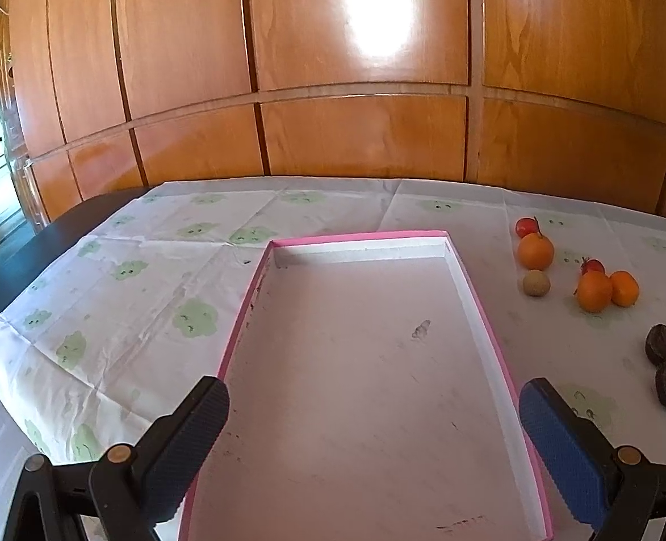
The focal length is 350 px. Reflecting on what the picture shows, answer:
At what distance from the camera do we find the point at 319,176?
627 mm

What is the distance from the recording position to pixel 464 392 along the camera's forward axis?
0.22 meters

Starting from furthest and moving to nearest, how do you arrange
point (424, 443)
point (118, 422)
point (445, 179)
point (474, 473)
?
point (445, 179), point (118, 422), point (424, 443), point (474, 473)

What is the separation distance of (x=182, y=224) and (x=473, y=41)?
0.53 m

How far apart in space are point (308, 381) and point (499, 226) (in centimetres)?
31.4

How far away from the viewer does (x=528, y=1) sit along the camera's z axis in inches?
13.23

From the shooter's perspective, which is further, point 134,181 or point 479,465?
point 134,181

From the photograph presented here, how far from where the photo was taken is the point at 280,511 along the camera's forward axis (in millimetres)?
164

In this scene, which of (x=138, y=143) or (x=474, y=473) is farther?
(x=138, y=143)

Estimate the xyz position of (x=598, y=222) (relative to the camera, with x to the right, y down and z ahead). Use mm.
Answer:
(383, -73, 397)

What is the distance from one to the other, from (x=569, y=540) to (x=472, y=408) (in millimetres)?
114

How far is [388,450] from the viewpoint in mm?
190

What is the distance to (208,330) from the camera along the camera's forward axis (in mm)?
304

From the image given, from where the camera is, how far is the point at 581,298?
0.873ft

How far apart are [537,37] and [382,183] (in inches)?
13.75

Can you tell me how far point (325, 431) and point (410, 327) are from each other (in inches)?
4.42

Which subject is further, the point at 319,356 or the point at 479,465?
the point at 319,356

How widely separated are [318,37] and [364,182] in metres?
0.26

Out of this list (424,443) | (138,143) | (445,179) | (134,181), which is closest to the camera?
(424,443)

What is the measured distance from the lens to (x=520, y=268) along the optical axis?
13.07 inches

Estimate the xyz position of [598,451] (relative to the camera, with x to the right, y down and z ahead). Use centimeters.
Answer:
(6.1, 4.3, 5.6)

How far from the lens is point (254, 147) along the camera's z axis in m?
0.64

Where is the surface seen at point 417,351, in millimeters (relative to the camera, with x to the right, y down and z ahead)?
(64, 61, 254)
